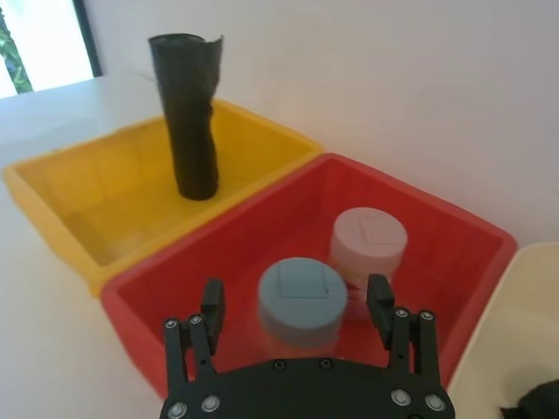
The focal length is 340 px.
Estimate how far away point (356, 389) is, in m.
0.10
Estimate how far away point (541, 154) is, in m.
0.29
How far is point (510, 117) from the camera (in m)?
0.29
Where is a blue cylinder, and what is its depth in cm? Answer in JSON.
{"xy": [302, 300], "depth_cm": 18.7}
